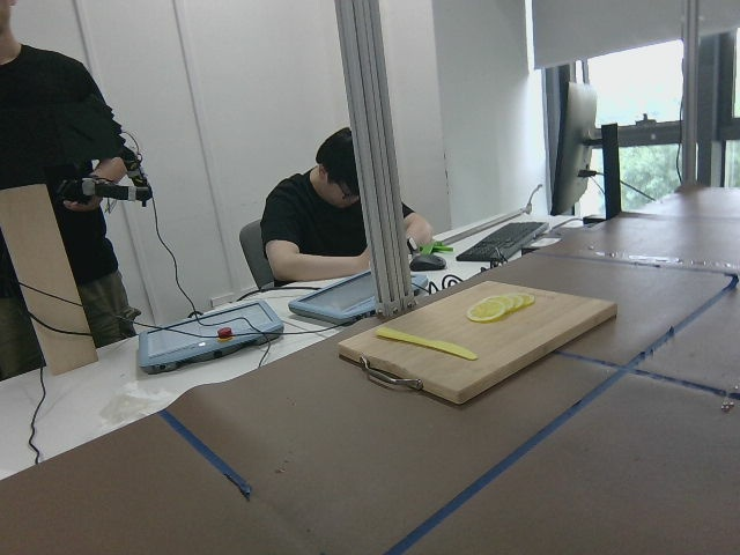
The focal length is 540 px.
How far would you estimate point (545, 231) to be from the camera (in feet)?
5.722

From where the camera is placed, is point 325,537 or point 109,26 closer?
point 325,537

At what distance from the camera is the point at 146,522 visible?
1.566ft

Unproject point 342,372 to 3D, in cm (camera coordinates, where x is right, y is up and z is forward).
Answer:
(-3.7, -12.2, 71.3)

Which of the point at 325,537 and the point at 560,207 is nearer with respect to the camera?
the point at 325,537

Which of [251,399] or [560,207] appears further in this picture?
[560,207]

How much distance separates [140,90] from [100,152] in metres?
1.439

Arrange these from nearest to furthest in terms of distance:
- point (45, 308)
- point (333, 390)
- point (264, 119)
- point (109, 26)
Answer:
point (333, 390) → point (45, 308) → point (109, 26) → point (264, 119)

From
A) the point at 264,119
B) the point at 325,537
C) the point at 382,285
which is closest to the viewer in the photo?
the point at 325,537

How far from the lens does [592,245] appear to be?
114.0 centimetres

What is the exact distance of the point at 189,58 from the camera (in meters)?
2.500

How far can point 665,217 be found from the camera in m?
1.285

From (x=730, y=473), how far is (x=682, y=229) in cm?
86.8

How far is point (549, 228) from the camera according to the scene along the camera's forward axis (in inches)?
69.65

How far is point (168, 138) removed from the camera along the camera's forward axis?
2492mm

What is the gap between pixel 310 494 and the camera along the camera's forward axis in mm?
482

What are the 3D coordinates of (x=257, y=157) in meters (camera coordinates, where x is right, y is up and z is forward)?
(-0.589, 0.638, 2.794)

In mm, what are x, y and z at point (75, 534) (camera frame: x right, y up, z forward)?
(-261, -226, 474)

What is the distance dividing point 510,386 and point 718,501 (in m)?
0.238

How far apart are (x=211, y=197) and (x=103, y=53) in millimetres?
755

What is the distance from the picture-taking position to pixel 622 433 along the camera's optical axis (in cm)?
50.2

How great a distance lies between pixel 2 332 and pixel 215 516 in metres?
1.242

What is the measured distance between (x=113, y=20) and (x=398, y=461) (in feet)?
8.056
